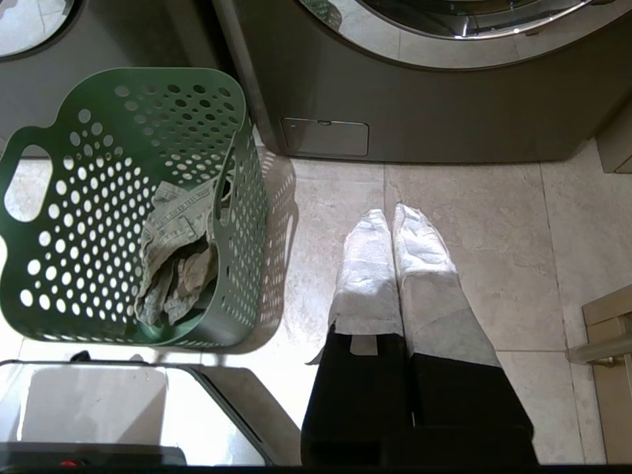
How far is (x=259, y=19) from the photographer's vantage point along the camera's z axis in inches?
24.25

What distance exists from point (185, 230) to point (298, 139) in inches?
11.34

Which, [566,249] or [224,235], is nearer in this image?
[224,235]

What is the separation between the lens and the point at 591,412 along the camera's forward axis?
0.713m

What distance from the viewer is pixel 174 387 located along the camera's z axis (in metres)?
0.548

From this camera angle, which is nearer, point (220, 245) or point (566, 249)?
point (220, 245)

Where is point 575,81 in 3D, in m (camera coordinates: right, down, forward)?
(0.423, -0.254, 0.649)

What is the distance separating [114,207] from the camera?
773 mm

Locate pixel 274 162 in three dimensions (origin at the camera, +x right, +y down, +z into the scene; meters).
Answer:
(-0.091, -0.168, 0.959)

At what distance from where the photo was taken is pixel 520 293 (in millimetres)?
806

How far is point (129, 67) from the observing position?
0.674 metres

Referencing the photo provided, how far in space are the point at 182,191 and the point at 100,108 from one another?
0.218m

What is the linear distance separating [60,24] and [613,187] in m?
1.065

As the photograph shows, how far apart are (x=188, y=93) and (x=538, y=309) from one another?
2.462 ft

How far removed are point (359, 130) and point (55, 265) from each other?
21.80 inches

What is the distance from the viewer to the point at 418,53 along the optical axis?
614 mm

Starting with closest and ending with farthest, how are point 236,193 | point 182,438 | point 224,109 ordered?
point 182,438 → point 236,193 → point 224,109

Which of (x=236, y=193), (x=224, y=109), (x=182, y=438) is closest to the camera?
(x=182, y=438)

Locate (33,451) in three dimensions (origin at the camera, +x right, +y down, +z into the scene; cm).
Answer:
(-33.8, 25.9, 53.6)

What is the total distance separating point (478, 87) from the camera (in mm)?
676

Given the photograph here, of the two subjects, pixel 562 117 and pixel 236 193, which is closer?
pixel 236 193

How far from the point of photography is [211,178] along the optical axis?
2.937 ft

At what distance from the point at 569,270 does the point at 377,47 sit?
0.584 metres
